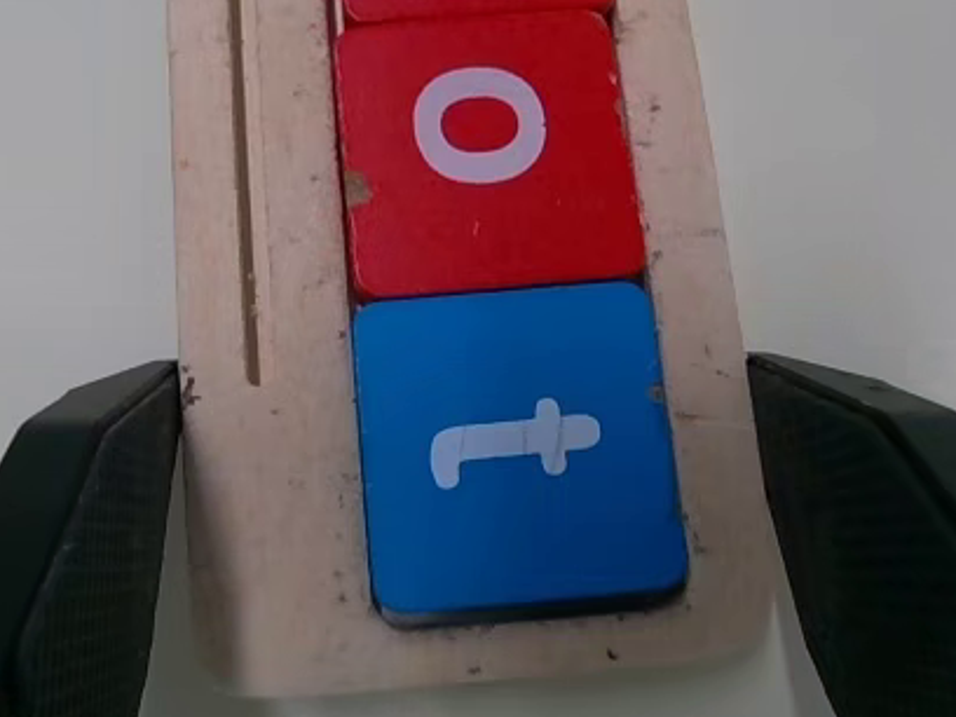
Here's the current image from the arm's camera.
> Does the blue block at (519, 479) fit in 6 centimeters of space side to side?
yes
